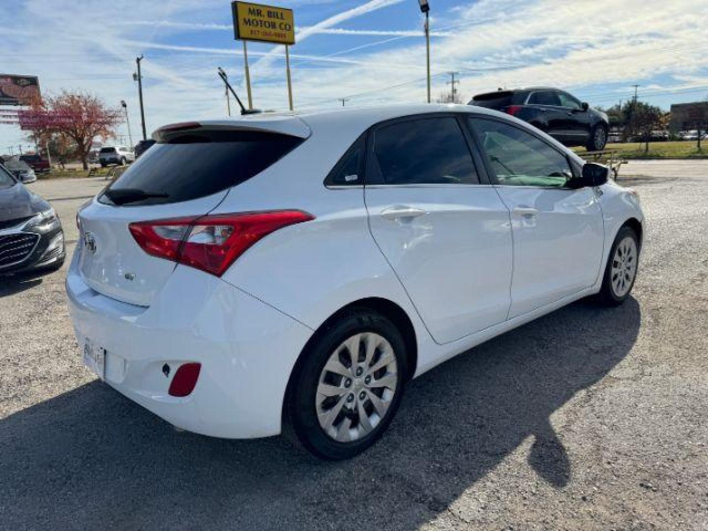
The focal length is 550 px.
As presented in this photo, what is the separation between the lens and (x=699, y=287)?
16.9ft

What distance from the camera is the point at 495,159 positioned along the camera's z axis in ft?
11.1

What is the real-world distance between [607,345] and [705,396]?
2.71 feet

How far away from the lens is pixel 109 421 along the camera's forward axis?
310 centimetres

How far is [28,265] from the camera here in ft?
19.6

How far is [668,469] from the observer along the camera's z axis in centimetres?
250

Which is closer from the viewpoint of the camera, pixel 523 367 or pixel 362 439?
pixel 362 439

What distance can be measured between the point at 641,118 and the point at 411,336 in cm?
5756

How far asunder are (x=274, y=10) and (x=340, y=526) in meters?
27.8

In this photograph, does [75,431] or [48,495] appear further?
[75,431]

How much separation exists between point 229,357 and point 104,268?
34.4 inches

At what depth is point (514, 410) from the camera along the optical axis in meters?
3.07

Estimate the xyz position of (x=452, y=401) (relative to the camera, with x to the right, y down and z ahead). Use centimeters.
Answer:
(58, 80, 321)

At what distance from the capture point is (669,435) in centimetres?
276

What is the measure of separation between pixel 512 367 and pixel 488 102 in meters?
9.55

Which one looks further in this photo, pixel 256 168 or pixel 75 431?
pixel 75 431

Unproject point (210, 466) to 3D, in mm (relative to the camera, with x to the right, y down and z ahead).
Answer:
(-702, 980, 2668)

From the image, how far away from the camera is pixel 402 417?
3.05m

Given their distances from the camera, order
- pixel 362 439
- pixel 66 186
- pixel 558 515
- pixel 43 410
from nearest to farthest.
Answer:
1. pixel 558 515
2. pixel 362 439
3. pixel 43 410
4. pixel 66 186

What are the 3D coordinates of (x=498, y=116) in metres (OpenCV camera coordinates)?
(0.94, -0.96, 3.54)

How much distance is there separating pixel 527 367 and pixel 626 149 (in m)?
37.8

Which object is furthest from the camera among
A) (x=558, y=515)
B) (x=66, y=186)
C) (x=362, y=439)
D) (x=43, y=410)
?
(x=66, y=186)

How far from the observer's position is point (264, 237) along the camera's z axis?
2225mm
